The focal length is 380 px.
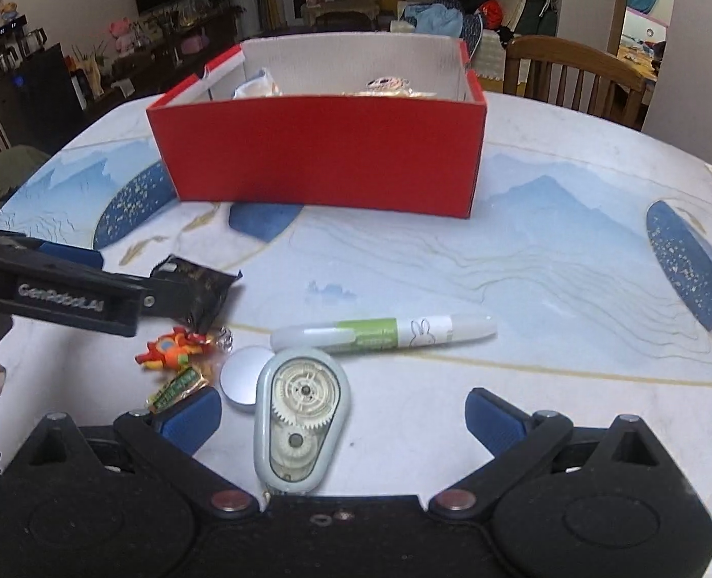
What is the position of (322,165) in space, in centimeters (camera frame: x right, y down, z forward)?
(-2.6, -9.8, 29.0)

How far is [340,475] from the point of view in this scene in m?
0.183

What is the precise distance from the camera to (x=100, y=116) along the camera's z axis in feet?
6.644

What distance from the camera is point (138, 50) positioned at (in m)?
2.391

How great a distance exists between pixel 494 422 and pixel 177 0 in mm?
4336

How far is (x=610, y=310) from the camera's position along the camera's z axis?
0.797 ft

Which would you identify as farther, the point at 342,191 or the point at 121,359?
the point at 342,191

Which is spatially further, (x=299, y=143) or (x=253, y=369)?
(x=299, y=143)

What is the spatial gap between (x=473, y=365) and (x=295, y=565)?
0.199m

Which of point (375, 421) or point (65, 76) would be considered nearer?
point (375, 421)

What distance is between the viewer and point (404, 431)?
19.9cm

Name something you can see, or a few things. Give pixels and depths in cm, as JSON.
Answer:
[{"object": "round silver lid", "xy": [244, 377], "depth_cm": 20.9}, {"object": "pale correction tape dispenser", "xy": [302, 421], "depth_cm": 18.4}, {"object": "red box", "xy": [323, 155], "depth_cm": 28.2}]

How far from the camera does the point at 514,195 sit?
332 mm

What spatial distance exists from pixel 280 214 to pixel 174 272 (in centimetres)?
11.5

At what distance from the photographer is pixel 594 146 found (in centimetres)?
40.6

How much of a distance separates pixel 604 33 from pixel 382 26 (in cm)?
206.0

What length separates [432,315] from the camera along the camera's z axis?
249mm

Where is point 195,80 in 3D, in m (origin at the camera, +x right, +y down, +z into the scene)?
(-0.161, -0.213, 0.319)
